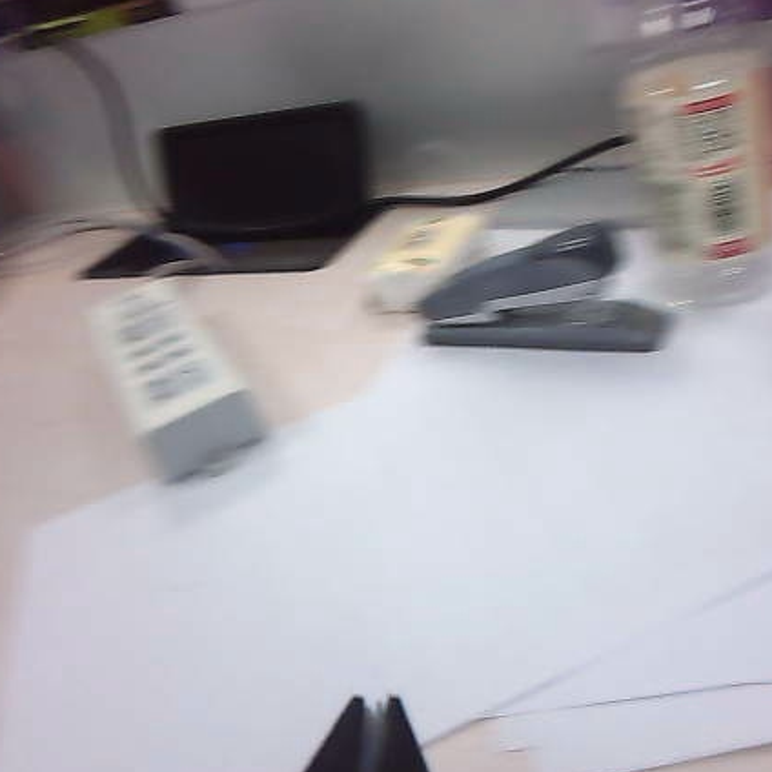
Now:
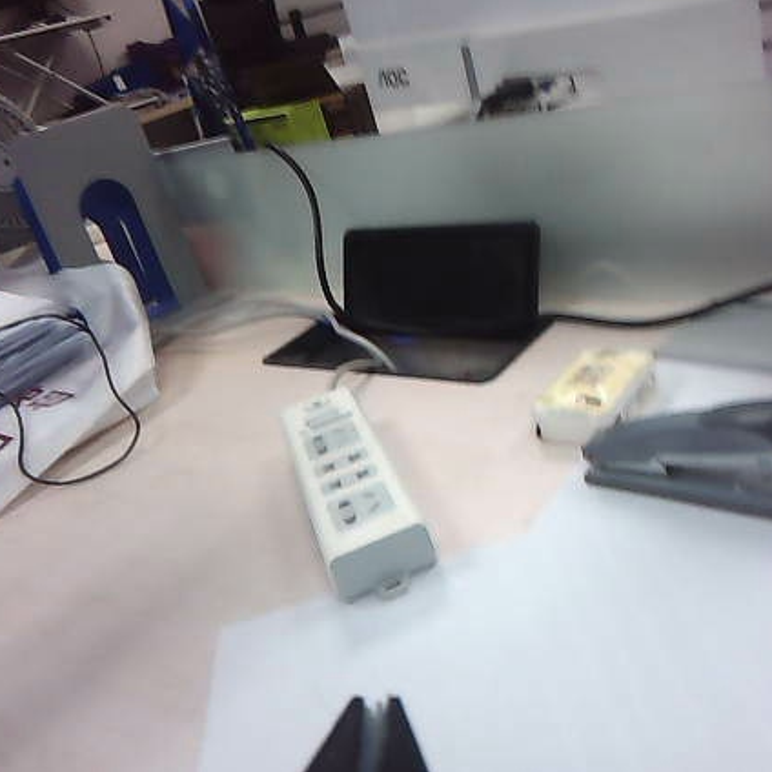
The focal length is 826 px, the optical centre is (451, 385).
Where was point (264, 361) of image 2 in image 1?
[79, 276]
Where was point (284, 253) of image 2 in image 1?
[93, 165]
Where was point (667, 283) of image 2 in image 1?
[498, 157]
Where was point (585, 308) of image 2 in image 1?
[415, 191]
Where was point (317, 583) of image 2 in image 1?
[138, 472]
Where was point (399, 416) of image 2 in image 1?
[228, 309]
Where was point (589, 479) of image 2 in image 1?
[424, 338]
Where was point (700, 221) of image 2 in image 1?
[523, 86]
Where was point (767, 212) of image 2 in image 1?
[587, 69]
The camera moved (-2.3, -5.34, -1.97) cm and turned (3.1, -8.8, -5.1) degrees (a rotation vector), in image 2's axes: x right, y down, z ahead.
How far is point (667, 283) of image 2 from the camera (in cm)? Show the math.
Same point in image 1: (498, 157)
Lens distortion: small
With the camera's turn undone = (498, 157) rotated by (-3.1, 8.8, 5.1) degrees = (644, 211)
Parallax in y = 211 - 283 = -72 px
Pixels from centre = 211 - 385 = -174 px
Depth = (focal length · move down - pixels from centre · move ahead) / parallax = (826 · (-5.34) - (-174) · (-1.97)) / (-72) = (-4410.84 - 342.78) / (-72) = -4753.62 / (-72) = 66.0 cm
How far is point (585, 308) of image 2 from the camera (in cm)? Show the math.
Same point in image 1: (415, 191)
Lens distortion: small
With the camera's turn undone = (415, 191) rotated by (-3.1, 8.8, 5.1) degrees = (557, 240)
Parallax in y = 240 - 308 = -68 px
Pixels from centre = 240 - 385 = -145 px
Depth = (focal length · move down - pixels from centre · move ahead) / parallax = (826 · (-5.34) - (-145) · (-1.97)) / (-68) = (-4410.84 - 285.65) / (-68) = -4696.49 / (-68) = 69.1 cm
